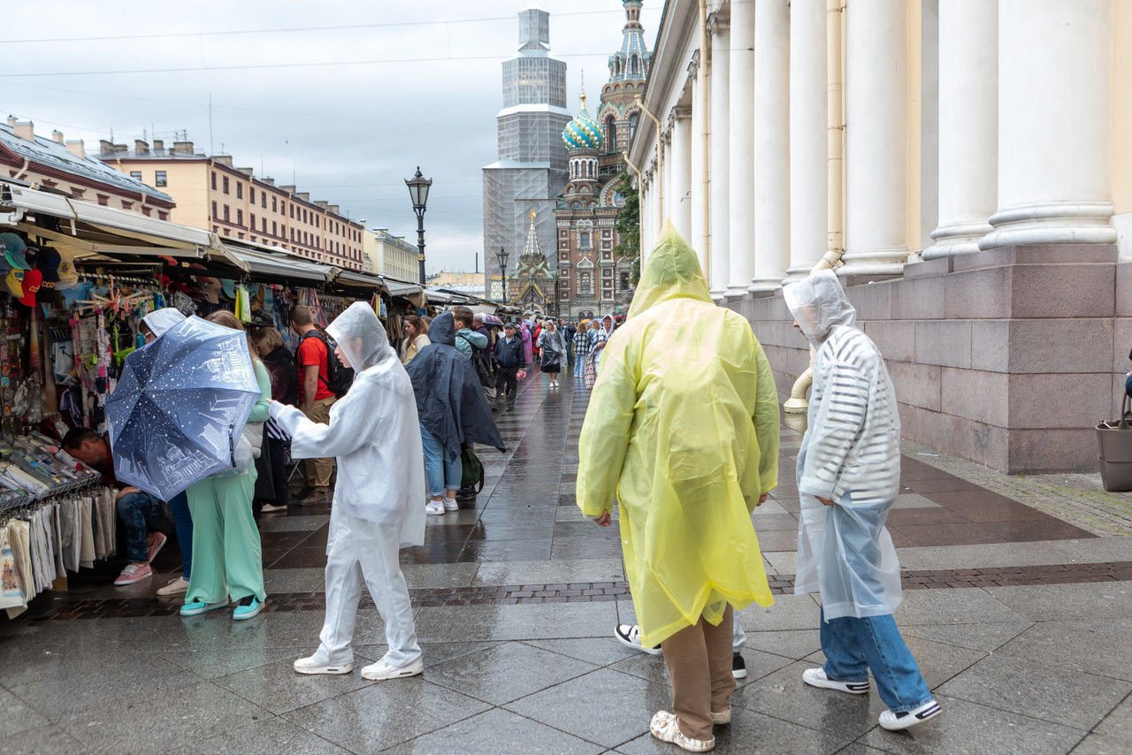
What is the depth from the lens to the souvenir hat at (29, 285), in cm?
640.2
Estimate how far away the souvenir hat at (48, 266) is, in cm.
665.6
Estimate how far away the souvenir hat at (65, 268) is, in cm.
680.5
